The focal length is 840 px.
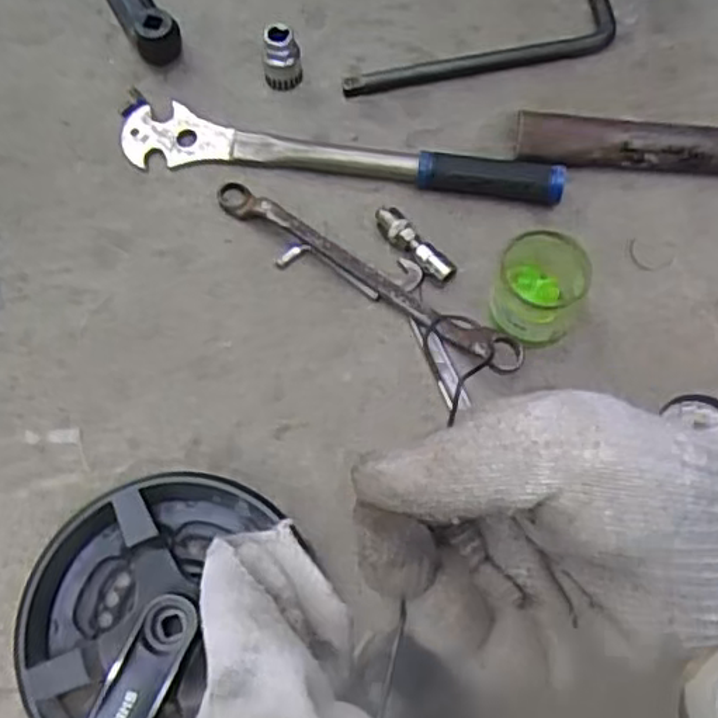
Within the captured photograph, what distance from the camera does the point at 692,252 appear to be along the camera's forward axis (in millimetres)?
642

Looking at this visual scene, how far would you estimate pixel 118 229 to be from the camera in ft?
2.13

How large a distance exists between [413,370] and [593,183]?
0.703 ft

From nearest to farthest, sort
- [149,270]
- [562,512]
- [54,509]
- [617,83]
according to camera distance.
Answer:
1. [562,512]
2. [54,509]
3. [149,270]
4. [617,83]

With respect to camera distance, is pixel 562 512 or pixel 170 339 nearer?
pixel 562 512

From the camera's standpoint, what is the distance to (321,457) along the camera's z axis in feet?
1.90

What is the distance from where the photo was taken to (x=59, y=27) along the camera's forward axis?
73.0cm

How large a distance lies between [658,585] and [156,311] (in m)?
0.45

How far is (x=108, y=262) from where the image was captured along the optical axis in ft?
2.10

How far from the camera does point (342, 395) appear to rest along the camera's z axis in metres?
0.60

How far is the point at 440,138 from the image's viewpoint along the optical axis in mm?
681

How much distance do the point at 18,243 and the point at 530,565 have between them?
50.9 centimetres

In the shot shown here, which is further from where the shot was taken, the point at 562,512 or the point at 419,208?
the point at 419,208

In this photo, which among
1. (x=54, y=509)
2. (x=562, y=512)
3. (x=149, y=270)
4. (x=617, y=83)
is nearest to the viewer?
(x=562, y=512)

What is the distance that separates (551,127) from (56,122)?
0.40 m

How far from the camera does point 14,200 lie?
659 mm

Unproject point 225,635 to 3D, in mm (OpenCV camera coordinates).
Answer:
(-40, 84, 256)

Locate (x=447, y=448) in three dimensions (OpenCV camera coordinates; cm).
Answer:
(2.8, 2.8, 26.5)

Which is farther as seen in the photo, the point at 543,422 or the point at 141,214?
the point at 141,214

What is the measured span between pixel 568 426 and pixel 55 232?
50.9cm

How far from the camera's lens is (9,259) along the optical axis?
0.64 meters

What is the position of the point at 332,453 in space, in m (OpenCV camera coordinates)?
(-0.018, 0.065, 0.581)

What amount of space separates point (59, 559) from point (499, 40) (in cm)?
54.1
